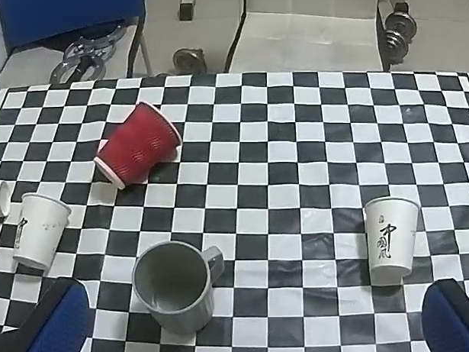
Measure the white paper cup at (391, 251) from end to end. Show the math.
Real size: about 11.2 cm
Opposite edges: (391, 197), (391, 285)
Size in the image = 285 - 197 = 88 px
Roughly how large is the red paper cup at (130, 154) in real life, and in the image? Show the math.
Real size: about 11.6 cm
Opposite edges: (107, 178), (166, 119)
Size in the image = sqrt((166 - 107)^2 + (178 - 119)^2) = 83 px
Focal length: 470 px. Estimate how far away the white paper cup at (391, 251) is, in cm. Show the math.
Distance from the camera = focal length * real size / size in the image = 470 * 11.2 / 88 = 59.8 cm
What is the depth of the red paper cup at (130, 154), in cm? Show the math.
Distance from the camera = focal length * real size / size in the image = 470 * 11.6 / 83 = 65.7 cm
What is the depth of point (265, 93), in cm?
78.3
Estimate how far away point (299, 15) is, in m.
1.39
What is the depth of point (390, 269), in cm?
55.2
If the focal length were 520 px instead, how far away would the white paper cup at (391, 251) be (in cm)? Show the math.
Distance from the camera = focal length * real size / size in the image = 520 * 11.2 / 88 = 66.2 cm
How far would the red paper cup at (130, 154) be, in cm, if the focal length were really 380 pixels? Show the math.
Distance from the camera = focal length * real size / size in the image = 380 * 11.6 / 83 = 53.1 cm
